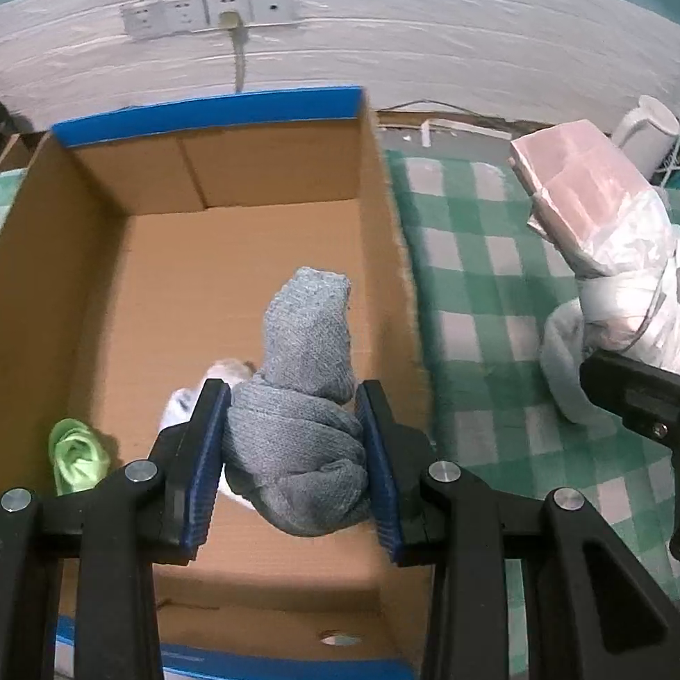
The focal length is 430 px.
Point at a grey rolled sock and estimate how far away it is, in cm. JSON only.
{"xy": [302, 402], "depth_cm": 10.1}
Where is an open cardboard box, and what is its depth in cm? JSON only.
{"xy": [125, 291], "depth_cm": 31.3}
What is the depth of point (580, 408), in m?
0.224
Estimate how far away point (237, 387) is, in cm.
10.9
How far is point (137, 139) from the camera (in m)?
0.275
